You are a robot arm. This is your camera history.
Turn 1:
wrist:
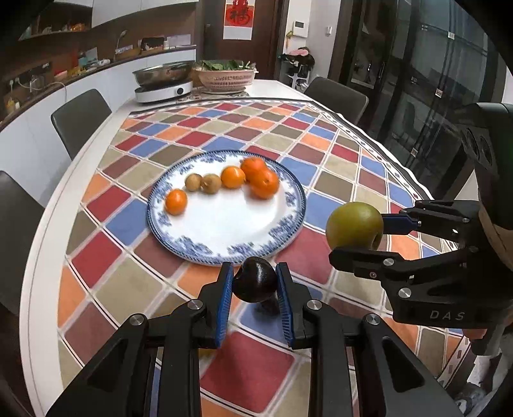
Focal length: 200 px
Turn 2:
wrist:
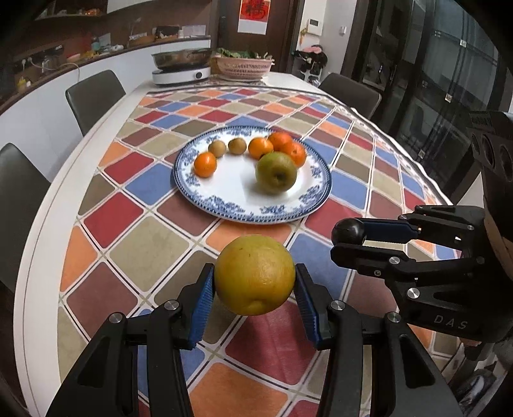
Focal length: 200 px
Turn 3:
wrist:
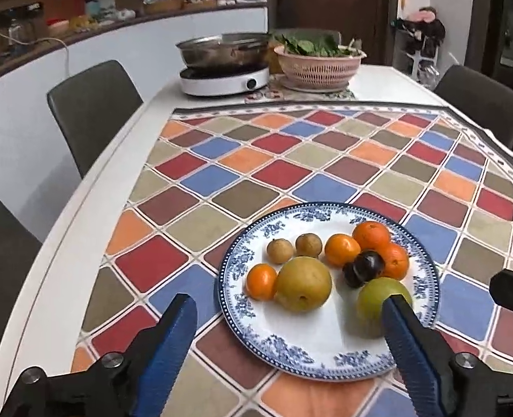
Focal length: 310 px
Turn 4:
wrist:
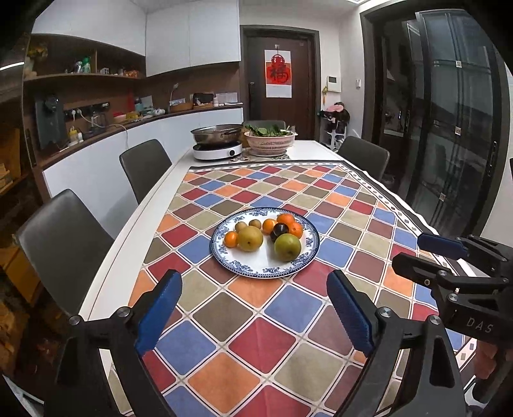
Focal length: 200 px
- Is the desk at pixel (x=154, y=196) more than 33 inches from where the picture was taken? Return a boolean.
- False
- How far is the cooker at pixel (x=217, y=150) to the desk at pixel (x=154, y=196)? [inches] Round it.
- Roughly 15 inches.
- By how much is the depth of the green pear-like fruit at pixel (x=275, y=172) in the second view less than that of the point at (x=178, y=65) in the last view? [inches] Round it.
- 49 inches.
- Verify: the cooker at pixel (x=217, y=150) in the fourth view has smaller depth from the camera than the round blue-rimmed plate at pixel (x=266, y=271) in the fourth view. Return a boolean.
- False
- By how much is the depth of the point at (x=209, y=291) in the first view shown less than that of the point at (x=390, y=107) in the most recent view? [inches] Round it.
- 72 inches.
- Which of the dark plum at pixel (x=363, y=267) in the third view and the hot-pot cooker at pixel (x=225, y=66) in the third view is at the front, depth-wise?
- The dark plum.
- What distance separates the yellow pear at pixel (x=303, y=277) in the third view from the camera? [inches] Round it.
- Roughly 10 inches.
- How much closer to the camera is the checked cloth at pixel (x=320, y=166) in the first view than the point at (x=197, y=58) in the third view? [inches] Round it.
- 15 inches.
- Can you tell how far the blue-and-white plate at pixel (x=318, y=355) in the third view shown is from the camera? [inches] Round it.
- Roughly 9 inches.
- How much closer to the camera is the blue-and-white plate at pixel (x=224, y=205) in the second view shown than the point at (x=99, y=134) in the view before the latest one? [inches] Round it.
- 22 inches.
